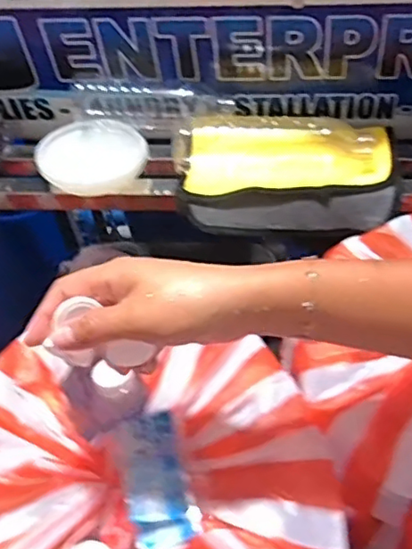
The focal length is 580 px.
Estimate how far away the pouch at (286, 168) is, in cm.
61.6
